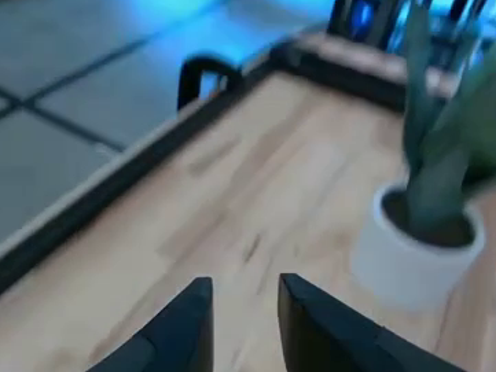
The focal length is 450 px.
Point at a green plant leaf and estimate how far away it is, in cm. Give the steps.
Pixel: (422, 109)
Opposite edges: (419, 168), (423, 7)
Apparent span = √((423 - 419)² + (168 - 7)²) = 161 px
Real span ≈ 11.6 cm
Distance from the camera = focal length × real span / apparent span = 450 × 11.6 / 161 = 32.4 cm
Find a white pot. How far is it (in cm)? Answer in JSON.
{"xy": [407, 269], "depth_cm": 35.9}
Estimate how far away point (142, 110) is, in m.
2.262
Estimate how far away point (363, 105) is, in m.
0.662
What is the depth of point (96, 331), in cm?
35.6
